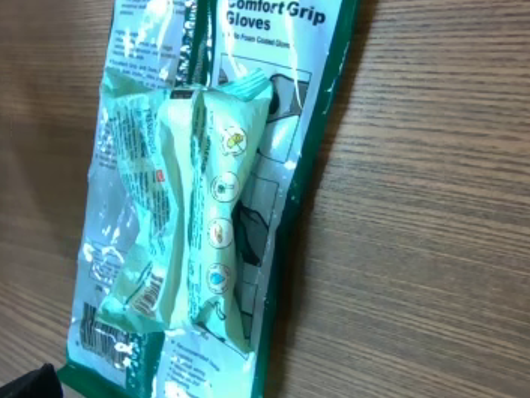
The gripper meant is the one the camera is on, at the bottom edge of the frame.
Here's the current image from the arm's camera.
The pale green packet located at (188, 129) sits fourteen centimetres from the gripper's fingertips.
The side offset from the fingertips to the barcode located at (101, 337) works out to eleven centimetres to the left.
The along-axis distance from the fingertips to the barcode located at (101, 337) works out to fifteen centimetres.
